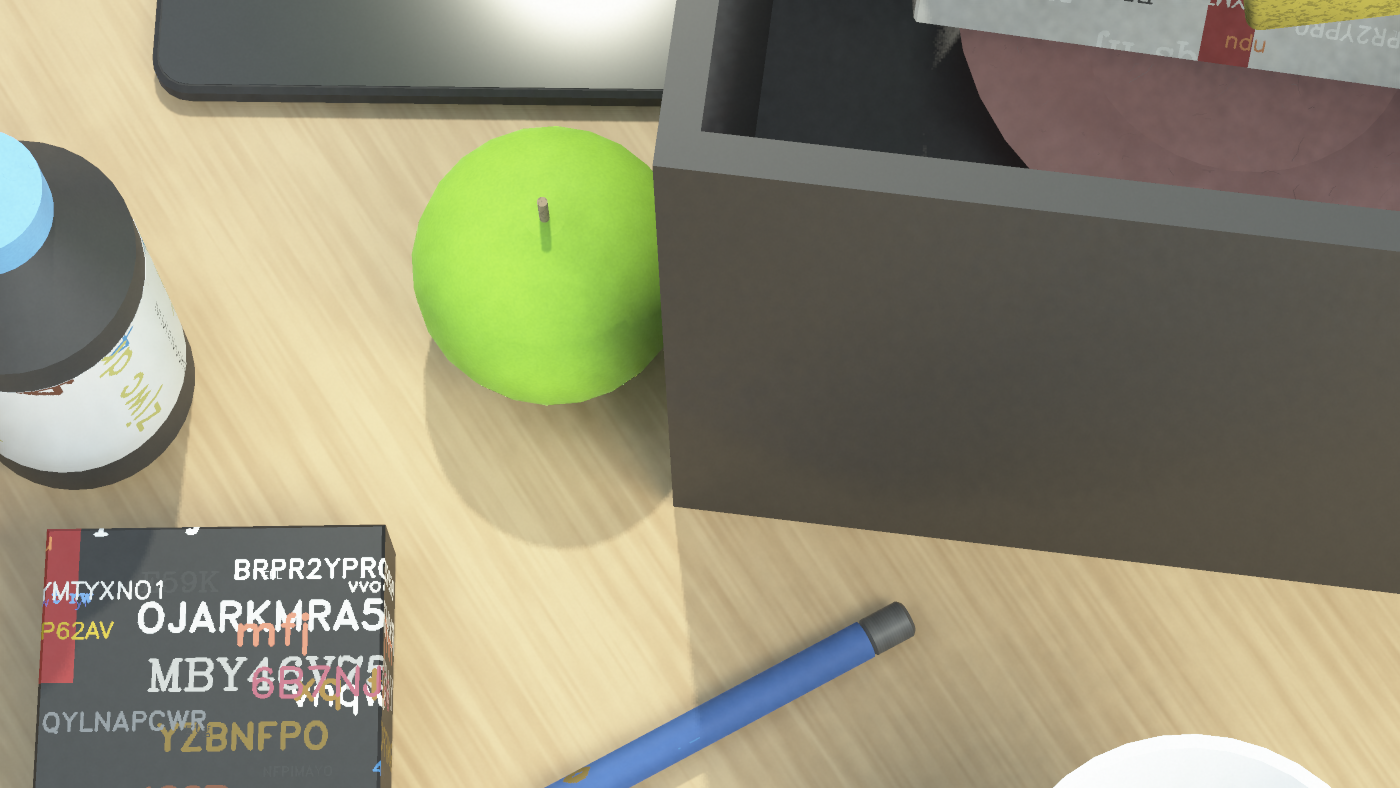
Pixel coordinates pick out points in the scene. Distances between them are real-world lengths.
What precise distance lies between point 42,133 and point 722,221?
0.287 m

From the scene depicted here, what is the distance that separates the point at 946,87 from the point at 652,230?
4.27 inches

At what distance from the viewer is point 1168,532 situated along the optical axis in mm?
803

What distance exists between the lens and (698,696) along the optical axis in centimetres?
82.1

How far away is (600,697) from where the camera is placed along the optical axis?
2.696ft

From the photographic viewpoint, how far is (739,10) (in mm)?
717

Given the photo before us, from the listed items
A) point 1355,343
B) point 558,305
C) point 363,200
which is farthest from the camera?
point 363,200

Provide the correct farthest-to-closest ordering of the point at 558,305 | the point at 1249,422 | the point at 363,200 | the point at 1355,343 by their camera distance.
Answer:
the point at 363,200 > the point at 558,305 > the point at 1249,422 > the point at 1355,343

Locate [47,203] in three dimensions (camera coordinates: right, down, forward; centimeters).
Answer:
(-14.4, -4.2, 73.5)

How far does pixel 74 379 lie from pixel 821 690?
0.650ft

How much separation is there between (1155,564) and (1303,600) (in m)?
0.038

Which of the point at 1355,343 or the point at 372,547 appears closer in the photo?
the point at 1355,343

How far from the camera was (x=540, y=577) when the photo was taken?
83.2 centimetres

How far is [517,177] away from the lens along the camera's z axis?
80.0 centimetres

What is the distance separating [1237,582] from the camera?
0.830 metres

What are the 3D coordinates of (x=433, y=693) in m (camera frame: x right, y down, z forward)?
(-0.066, 0.074, 0.822)

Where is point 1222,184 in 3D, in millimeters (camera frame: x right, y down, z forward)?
(134, -54, 852)

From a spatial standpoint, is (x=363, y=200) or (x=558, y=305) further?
(x=363, y=200)

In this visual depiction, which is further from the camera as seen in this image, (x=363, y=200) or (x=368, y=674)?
(x=363, y=200)

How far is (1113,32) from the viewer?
812mm

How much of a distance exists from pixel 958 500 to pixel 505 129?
0.164m

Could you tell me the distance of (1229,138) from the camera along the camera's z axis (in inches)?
33.84

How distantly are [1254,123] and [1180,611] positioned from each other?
131 millimetres
